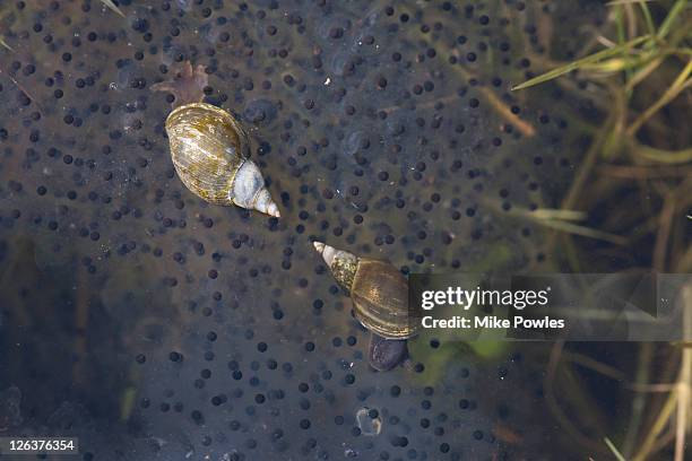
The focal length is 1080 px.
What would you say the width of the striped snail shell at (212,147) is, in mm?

22 millimeters.

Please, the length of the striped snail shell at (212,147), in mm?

48 millimeters.

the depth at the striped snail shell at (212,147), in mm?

298 millimeters.

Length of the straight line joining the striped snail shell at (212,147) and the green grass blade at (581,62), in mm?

107 millimeters.

